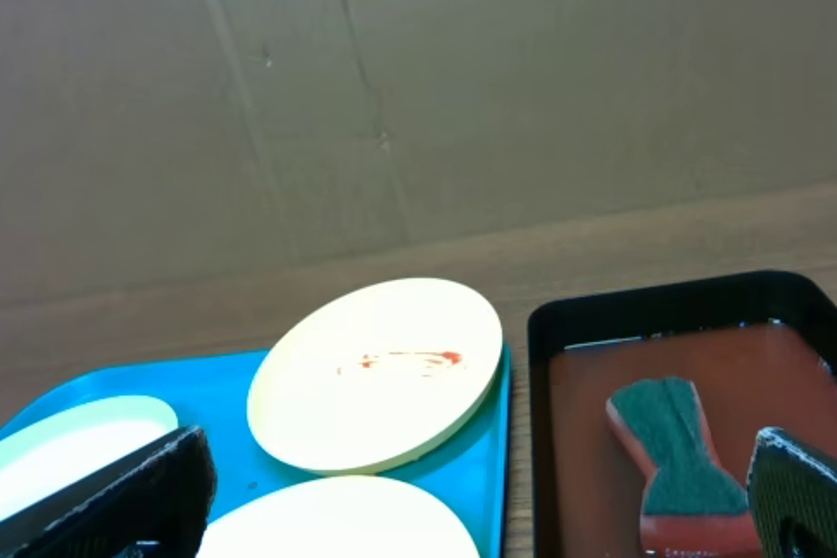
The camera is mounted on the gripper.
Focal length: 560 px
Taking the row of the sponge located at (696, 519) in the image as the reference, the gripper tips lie above it.
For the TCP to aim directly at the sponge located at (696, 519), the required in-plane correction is 10 centimeters to the right and 14 centimeters down.
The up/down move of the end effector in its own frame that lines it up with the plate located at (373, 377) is 18 centimeters down.
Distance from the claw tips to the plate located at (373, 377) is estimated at 33 centimeters.
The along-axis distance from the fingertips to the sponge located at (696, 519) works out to 10 centimeters.
